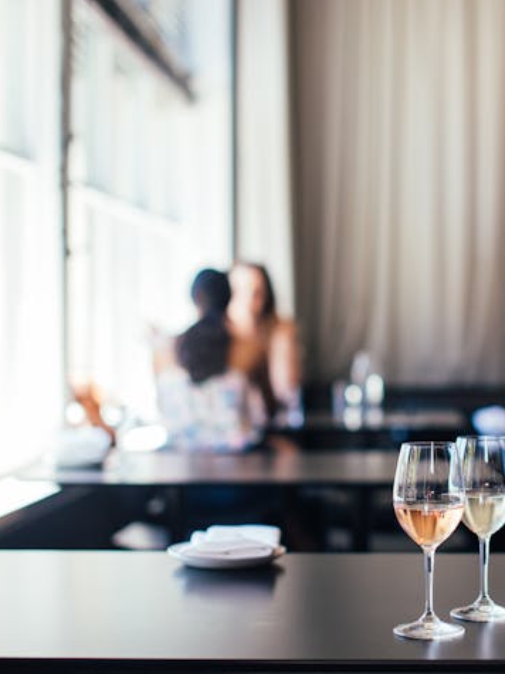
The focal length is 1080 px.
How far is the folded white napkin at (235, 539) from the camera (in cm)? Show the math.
Endpoints: (190, 537), (281, 537)
Physical size ≈ 15.1 cm
Size in pixels = 281 - 190 = 91 px
Distance from the camera = focal length * physical size / size in pixels = 1080 * 15.1 / 91 = 179.2 cm
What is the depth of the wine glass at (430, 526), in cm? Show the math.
Endpoints: (428, 442), (427, 640)
Physical size ≈ 24.2 cm
Size in pixels = sqrt((428 - 427)^2 + (640 - 442)^2) = 198 px
Distance from the camera = focal length * physical size / size in pixels = 1080 * 24.2 / 198 = 132.0 cm
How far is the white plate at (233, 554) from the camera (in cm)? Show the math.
Endpoints: (167, 553), (283, 555)
Physical size ≈ 18.3 cm
Size in pixels = sqrt((283 - 167)^2 + (555 - 553)^2) = 116 px
Distance from the camera = focal length * physical size / size in pixels = 1080 * 18.3 / 116 = 170.4 cm
